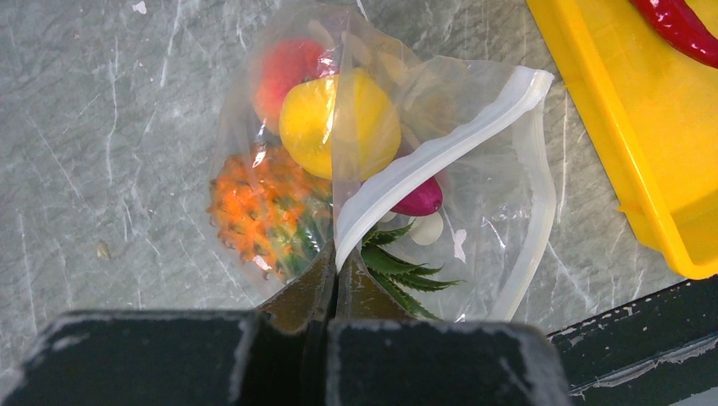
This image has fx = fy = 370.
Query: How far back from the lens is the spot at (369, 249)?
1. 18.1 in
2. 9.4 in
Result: 2.
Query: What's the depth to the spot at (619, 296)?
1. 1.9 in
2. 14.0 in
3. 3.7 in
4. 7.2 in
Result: 2.
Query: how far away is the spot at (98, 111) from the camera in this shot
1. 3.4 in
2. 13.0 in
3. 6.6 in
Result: 2.
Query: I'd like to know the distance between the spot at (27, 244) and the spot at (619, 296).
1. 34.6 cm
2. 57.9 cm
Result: 2.
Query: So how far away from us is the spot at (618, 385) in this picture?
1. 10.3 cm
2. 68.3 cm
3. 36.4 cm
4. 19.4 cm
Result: 3.
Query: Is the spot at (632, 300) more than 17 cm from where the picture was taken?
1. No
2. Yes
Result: 2.
